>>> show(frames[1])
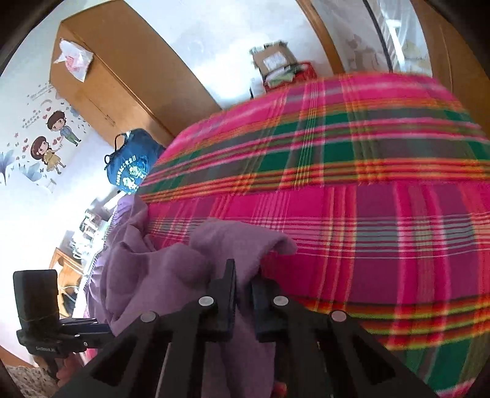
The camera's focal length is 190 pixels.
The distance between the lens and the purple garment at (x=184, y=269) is 145 millimetres.
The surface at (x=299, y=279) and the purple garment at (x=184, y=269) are 92 millimetres apart.
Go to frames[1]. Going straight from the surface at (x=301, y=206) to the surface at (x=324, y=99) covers 223 millimetres.
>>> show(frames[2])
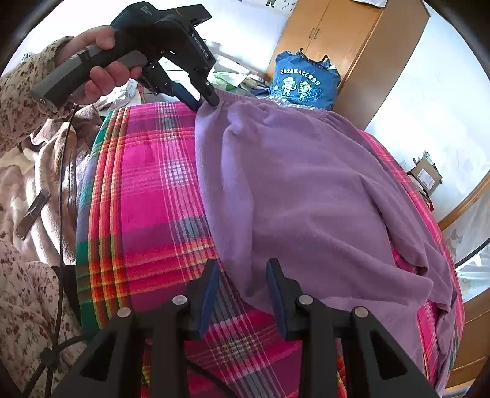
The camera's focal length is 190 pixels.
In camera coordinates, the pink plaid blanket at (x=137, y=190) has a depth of 146 millimetres.
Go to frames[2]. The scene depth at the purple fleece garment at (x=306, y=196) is 180 millimetres.
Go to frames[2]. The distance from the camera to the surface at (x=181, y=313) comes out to 69 millimetres.
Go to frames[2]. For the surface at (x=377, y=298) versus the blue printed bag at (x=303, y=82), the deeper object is the blue printed bag at (x=303, y=82).
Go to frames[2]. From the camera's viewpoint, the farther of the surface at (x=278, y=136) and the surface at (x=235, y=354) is the surface at (x=278, y=136).
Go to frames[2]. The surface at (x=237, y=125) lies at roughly 214 millimetres from the camera.
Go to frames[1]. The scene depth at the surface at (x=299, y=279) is 131 millimetres.
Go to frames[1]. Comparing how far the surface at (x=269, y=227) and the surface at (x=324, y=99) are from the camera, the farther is the surface at (x=324, y=99).
